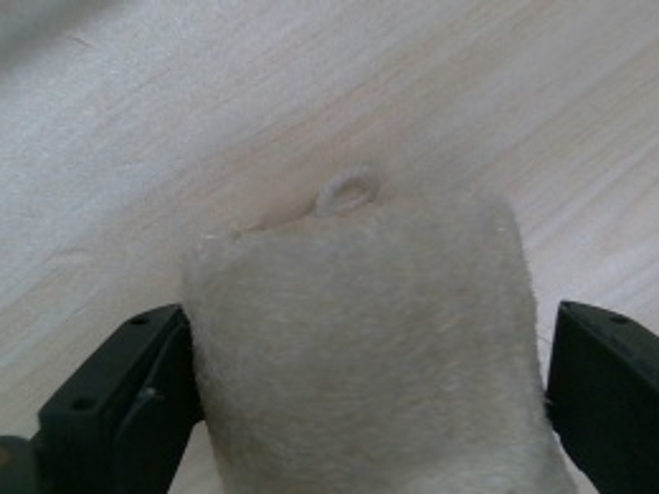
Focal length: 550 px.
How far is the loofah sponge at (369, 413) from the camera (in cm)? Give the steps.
Physical size ≈ 4.9 cm
Edge pixels: (216, 449), (537, 374)
Size in pixels = sqrt((537 - 216)^2 + (449 - 374)^2) = 330 px
Depth = focal length * physical size / size in pixels = 550 * 4.9 / 330 = 8.2 cm
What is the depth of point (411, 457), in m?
0.076
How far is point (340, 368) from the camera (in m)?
0.076
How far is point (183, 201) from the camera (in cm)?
11.8
